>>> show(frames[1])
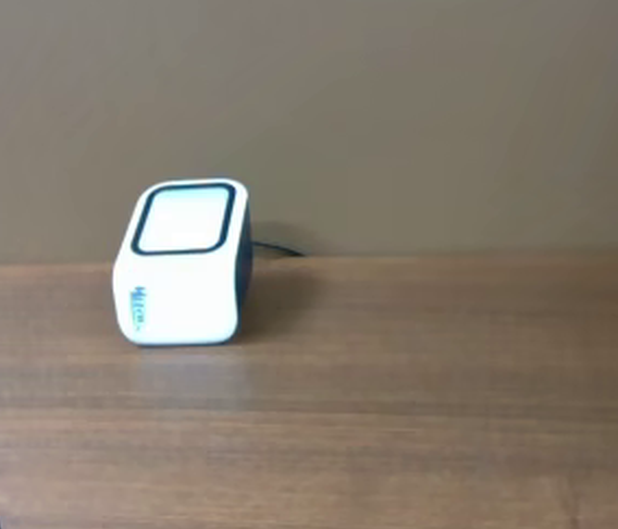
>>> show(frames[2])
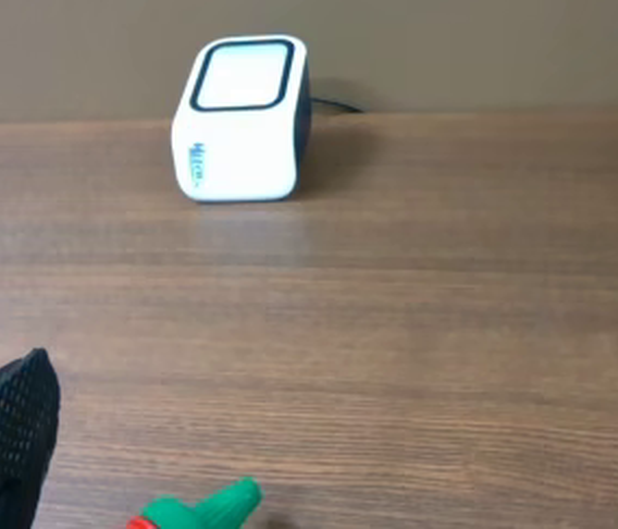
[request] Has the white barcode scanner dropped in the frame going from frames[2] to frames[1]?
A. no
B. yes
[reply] B.
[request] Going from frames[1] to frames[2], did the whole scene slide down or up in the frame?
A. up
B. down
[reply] A.
